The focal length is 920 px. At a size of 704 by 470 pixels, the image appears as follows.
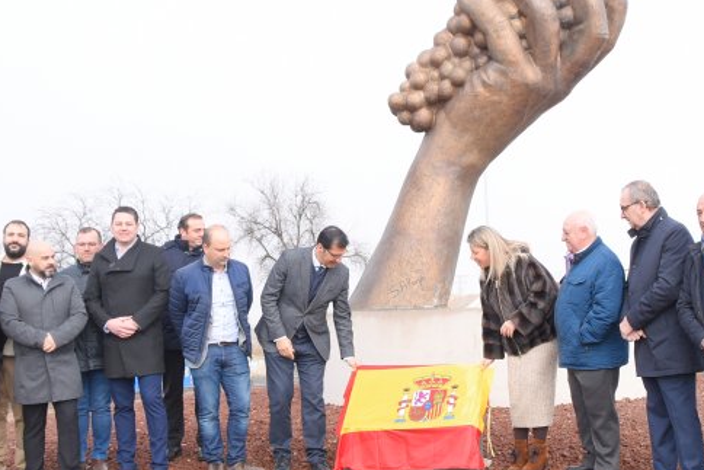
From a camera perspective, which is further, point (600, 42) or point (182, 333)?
point (600, 42)

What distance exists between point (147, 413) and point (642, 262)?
326cm

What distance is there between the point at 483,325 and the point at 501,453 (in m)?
1.08

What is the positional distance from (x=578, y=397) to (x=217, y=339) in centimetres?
241

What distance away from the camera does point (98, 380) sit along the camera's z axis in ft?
21.2

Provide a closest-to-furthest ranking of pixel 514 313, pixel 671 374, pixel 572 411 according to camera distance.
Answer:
1. pixel 671 374
2. pixel 514 313
3. pixel 572 411

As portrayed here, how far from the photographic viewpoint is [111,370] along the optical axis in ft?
20.3

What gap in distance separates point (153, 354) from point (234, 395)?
0.60 metres

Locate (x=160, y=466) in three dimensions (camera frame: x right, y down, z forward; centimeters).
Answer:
(-121, 147, 606)

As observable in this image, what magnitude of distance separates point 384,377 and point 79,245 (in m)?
2.40

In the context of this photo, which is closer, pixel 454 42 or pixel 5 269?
pixel 5 269

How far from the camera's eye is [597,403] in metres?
5.60

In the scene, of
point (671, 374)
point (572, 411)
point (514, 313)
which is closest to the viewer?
point (671, 374)

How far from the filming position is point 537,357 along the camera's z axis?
5.99 meters

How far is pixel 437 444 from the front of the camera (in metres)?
5.69

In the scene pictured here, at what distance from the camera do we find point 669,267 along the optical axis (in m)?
5.01

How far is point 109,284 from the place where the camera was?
246 inches

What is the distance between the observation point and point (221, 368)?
6.33m

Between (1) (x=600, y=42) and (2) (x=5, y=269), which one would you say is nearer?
(2) (x=5, y=269)

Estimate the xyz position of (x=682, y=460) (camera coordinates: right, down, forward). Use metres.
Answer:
(1.79, 1.22, 4.90)

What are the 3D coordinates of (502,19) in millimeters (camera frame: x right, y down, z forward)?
(1339, -1918, 8048)

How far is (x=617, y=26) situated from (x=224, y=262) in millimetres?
4452

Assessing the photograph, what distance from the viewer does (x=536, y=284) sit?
6061mm
